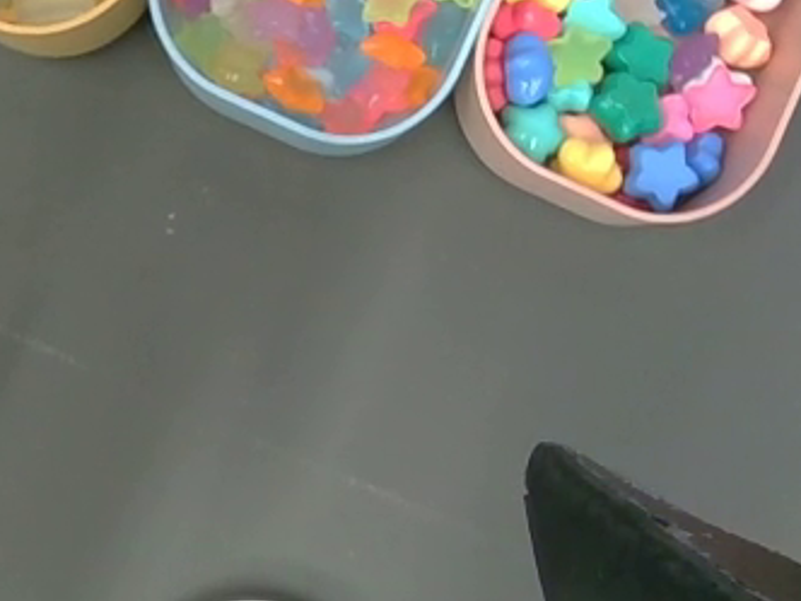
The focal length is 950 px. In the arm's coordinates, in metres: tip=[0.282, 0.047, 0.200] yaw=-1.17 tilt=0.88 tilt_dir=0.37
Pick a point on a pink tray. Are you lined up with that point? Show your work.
Pink tray: pixel (780, 76)
Where the gripper would land if lowered straight down: (229, 397)
Error right in the image: about 0.185 m
Error up in the image: about 0.111 m
Image right, in the arm's axes = (cos(yaw), sin(yaw)) = (cos(-1.17), sin(-1.17)) = (0.390, -0.921)
Image up, in the arm's axes = (-sin(yaw), cos(yaw)) = (0.921, 0.390)
Move = error right * image right + error up * image up = 0.185 * (0.390, -0.921) + 0.111 * (0.921, 0.390) = (0.174, -0.127) m
Target = tip + move = (0.282, 0.047) + (0.174, -0.127) = (0.456, -0.080) m
Length of the move = sqrt(0.174^2 + (-0.127)^2) = 0.215 m
Lined up (within 0.02 m)? 0.215 >= 0.02, so no
